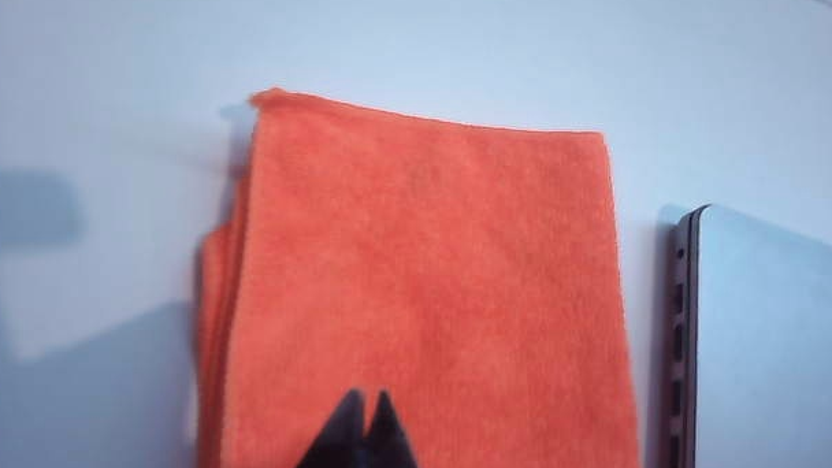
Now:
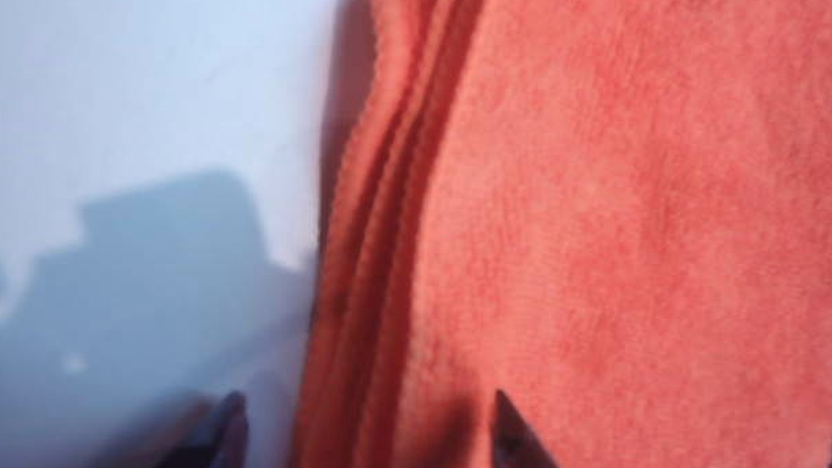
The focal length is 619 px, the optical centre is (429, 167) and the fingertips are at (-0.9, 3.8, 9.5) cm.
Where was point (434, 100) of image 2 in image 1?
[233, 288]
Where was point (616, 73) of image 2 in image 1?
[371, 244]
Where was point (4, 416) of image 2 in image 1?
out of view
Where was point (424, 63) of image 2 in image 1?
[228, 270]
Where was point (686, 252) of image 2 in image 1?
[455, 343]
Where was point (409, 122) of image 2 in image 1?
[226, 303]
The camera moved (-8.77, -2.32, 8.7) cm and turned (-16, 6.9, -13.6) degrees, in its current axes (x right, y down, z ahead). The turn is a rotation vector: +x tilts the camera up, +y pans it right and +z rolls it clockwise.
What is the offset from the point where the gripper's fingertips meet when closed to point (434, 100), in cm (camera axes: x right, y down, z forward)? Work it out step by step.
In image 1: (233, 288)
Lens distortion: small
With the camera's turn undone = (233, 288) rotated by (16, -6.9, 13.6) degrees = (145, 56)
Parallax in x = 145 − 434 = -289 px
Pixels from centre = 145 − 429 = -284 px
Depth = (focal length × move right − pixels from centre × move ahead) / parallax = (619 × (-8.77) − (-284) × 8.7) / (-289) = (-5428.63 − (-2470.8)) / (-289) = -2957.83 / (-289) = 10.2 cm
Right of the camera = (x − centre x) × depth / focal length = (434 − 429) × 10.2 / 619 = 0.1 cm
Down from the camera = (y − centre y) × depth / focal length = (100 − 167) × 10.2 / 619 = -1.1 cm
From the fingertips = (right, down, depth) − fingertips = (0.1, -1.1, 10.2) − (-0.9, 3.8, 9.5) = (1.0, -4.9, 0.7) cm
Would the fingertips close on that exact spot? no
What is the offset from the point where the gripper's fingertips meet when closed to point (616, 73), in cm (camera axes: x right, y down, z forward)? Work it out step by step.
In image 1: (371, 244)
Lens distortion: small
With the camera's turn undone = (371, 244) rotated by (16, -6.9, 13.6) degrees = (298, 46)
Parallax in x = 298 − 616 = -318 px
Pixels from centre = 298 − 429 = -131 px
Depth = (focal length × move right − pixels from centre × move ahead) / parallax = (619 × (-8.77) − (-131) × 8.7) / (-318) = (-5428.63 − (-1139.7)) / (-318) = -4288.93 / (-318) = 13.5 cm
Right of the camera = (x − centre x) × depth / focal length = (616 − 429) × 13.5 / 619 = 4.1 cm
Down from the camera = (y − centre y) × depth / focal length = (73 − 167) × 13.5 / 619 = -2.1 cm
From the fingertips = (right, down, depth) − fingertips = (4.1, -2.1, 13.5) − (-0.9, 3.8, 9.5) = (5.0, -5.9, 4.0) cm
Would the fingertips close on that exact spot? no
